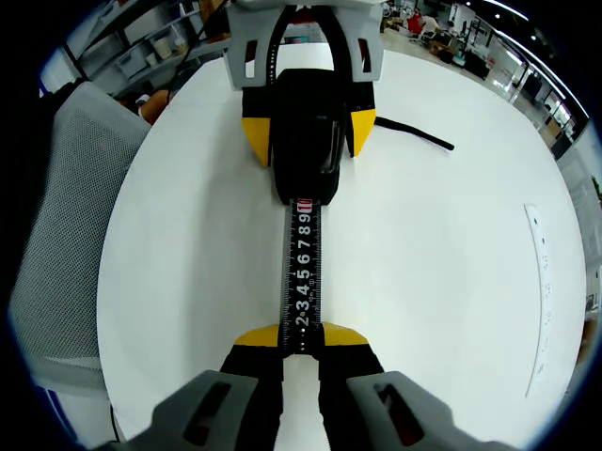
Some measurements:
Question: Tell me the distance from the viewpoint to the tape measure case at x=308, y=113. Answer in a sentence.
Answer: In this image, the depth of the tape measure case at x=308, y=113 is roughly 3.7 inches.

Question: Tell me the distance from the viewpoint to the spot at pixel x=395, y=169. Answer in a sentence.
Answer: In this image, the depth of the spot at pixel x=395, y=169 is roughly 6.5 inches.

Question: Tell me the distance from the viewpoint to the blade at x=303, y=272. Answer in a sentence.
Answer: In this image, the depth of the blade at x=303, y=272 is roughly 4.8 inches.

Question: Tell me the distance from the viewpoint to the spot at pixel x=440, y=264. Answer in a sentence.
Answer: In this image, the depth of the spot at pixel x=440, y=264 is roughly 5.2 inches.

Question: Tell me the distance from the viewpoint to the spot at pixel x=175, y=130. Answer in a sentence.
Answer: In this image, the depth of the spot at pixel x=175, y=130 is roughly 8.3 inches.

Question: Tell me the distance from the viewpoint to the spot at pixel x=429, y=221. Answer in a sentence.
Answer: In this image, the depth of the spot at pixel x=429, y=221 is roughly 5.7 inches.

